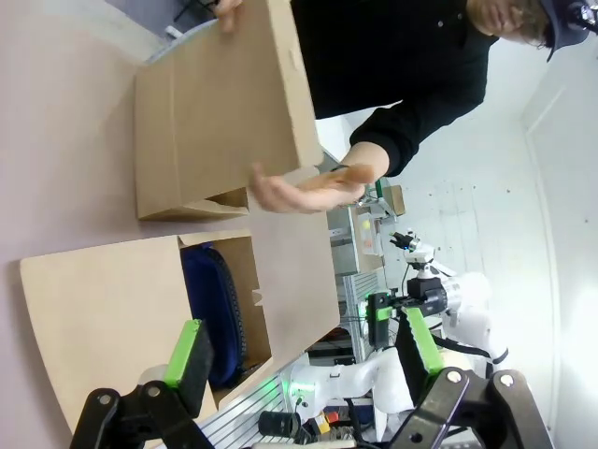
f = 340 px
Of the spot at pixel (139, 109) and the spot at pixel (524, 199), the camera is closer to the spot at pixel (139, 109).
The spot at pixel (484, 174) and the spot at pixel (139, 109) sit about 310.8 cm from each other.
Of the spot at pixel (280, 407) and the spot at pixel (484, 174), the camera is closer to the spot at pixel (280, 407).
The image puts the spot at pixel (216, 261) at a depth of 47.8 cm.
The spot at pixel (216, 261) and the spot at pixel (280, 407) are 73.0 cm apart.
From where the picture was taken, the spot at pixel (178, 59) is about 40.6 cm away.
